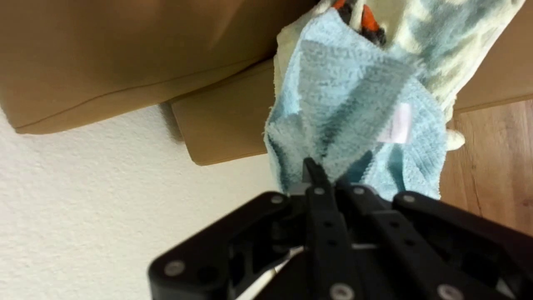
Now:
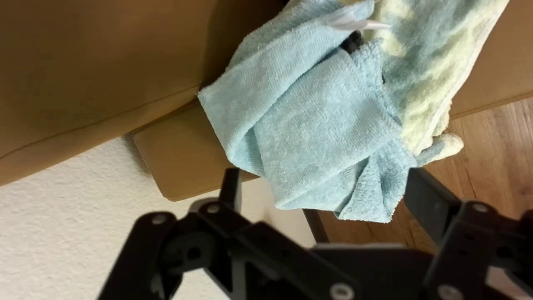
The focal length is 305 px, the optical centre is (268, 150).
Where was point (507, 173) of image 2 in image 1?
[512, 184]
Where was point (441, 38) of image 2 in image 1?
[453, 40]
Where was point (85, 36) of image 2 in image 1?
[158, 11]
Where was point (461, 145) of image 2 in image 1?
[462, 141]
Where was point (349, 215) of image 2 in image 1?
hidden
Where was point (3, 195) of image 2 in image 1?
[67, 139]
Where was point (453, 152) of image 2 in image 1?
[454, 147]
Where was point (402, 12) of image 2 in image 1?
[422, 15]
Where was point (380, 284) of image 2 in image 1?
on the gripper
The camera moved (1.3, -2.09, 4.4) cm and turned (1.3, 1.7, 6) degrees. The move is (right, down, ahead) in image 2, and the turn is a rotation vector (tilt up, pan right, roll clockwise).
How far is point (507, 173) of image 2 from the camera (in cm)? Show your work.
Same point in image 1: (512, 184)
Lens distortion: small
Corrected for the turn = (512, 184) rotated by (-1.3, -1.7, -6) degrees = (500, 165)
Shift in y = 165 − 173 = -8 px, too small to triangulate
Depth by eye ≈ 92.2 cm
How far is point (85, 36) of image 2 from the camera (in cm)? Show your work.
Same point in image 1: (158, 11)
Lens distortion: small
Corrected for the turn = (158, 11) rotated by (-1.3, -1.7, -6) degrees = (135, 30)
Shift in x = 135 − 85 = 50 px
Pixels from centre = 135 − 268 = -133 px
Depth = (focal length × move right − pixels from centre × move ahead) / shift = (305 × 1.3 − (-133) × 4.4) / 50 = (396.5 − (-585.2)) / 50 = 981.7 / 50 = 19.6 cm
